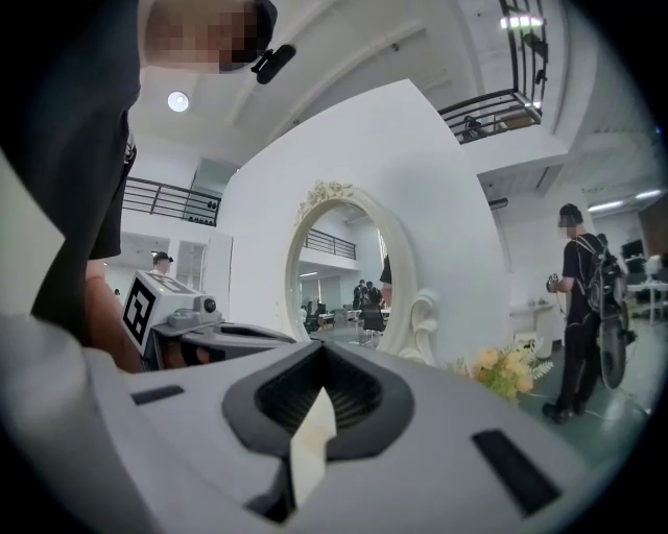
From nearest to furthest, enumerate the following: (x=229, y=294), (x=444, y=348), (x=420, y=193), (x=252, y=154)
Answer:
(x=444, y=348) < (x=420, y=193) < (x=229, y=294) < (x=252, y=154)

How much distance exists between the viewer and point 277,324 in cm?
68.1

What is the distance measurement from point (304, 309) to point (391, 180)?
0.56m

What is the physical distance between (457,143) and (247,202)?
1624 mm

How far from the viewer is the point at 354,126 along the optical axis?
1.777 ft

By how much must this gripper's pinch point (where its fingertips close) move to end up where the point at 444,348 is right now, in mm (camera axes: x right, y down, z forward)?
(256, 129, 172)

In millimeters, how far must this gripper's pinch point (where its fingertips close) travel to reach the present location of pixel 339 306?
423

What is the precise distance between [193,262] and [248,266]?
1.73m

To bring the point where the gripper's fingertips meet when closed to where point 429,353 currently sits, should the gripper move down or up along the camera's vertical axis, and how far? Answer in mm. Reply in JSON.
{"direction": "down", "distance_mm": 140}

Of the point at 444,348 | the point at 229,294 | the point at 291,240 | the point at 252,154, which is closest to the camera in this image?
the point at 444,348

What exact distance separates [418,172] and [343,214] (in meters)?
0.27

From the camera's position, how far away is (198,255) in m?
2.06

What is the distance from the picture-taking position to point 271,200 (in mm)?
970

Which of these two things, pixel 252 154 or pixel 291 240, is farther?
pixel 252 154

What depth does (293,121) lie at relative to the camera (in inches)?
135.92

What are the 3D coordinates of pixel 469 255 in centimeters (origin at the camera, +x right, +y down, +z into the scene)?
(30.4, -2.4, 28.0)

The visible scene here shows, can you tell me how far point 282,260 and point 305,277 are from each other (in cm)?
14.3

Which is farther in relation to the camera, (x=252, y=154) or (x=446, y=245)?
(x=252, y=154)

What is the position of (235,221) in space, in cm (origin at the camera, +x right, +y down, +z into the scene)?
(-111.8, -52.2, 166.3)

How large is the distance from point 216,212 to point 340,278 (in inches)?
161.77

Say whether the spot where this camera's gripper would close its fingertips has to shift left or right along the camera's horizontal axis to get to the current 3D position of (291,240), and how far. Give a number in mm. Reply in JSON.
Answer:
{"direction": "left", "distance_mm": 159}

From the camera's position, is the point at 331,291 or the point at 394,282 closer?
the point at 394,282

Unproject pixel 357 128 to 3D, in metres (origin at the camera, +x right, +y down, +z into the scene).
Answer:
(0.112, -0.567, 0.527)

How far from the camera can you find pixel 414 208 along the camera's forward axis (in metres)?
0.36

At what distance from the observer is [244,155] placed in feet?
12.82

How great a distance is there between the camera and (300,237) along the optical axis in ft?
2.19

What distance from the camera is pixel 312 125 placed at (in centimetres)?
78.6
